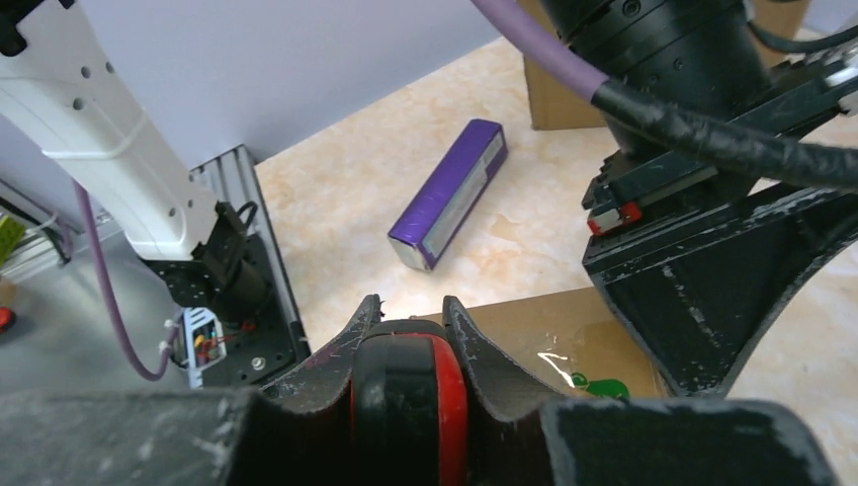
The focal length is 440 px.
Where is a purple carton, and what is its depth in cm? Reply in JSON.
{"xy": [424, 230], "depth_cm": 44.3}
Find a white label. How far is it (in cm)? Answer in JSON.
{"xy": [465, 194], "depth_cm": 48.4}
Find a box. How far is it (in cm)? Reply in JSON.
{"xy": [559, 108], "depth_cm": 51.6}
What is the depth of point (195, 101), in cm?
62.6
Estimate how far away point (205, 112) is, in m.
0.64
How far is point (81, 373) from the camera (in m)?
0.51
